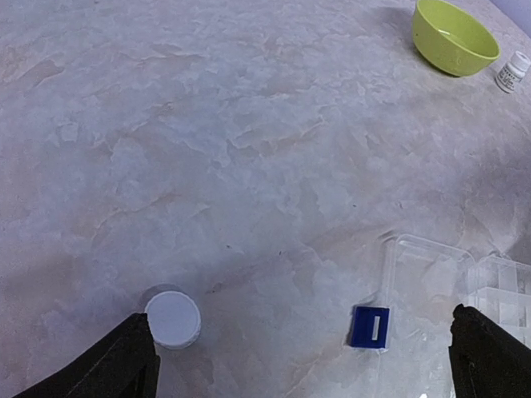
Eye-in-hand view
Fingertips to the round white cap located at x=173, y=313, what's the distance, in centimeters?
The round white cap located at x=173, y=313 is 9.4 centimeters away.

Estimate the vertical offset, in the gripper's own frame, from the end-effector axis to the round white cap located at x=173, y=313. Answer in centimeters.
The TCP, moving up or down in the tool frame to center on the round white cap located at x=173, y=313, needs to go 5.1 centimeters down.

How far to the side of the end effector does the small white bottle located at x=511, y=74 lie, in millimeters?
267 millimeters to the right to line up with the small white bottle located at x=511, y=74.

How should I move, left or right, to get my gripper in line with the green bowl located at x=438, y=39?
For the green bowl located at x=438, y=39, it's right.

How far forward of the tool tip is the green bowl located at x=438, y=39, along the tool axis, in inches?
11.3 inches from the fingertips.

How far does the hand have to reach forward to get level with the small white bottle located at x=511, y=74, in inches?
12.7 inches along the approach axis.

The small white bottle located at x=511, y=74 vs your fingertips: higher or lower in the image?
The small white bottle located at x=511, y=74 is higher in the image.

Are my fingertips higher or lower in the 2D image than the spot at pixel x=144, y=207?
In the 2D image, the fingertips appear lower than the spot at pixel x=144, y=207.

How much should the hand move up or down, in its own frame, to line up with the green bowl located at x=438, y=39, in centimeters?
The up/down move of the end effector in its own frame that lines it up with the green bowl located at x=438, y=39 is 5.3 centimeters up.

